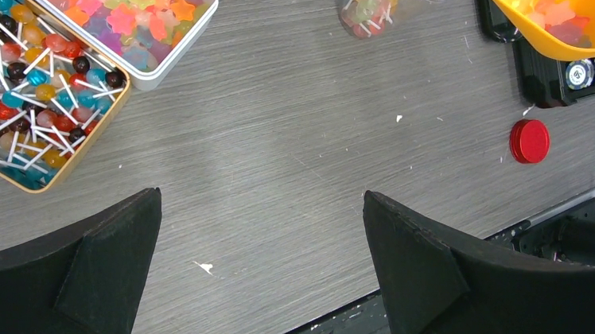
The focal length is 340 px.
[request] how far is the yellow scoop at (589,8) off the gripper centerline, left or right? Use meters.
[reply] 0.234 right
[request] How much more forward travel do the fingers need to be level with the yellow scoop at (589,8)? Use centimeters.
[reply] 15.6
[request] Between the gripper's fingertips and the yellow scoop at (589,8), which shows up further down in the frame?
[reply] the gripper's fingertips
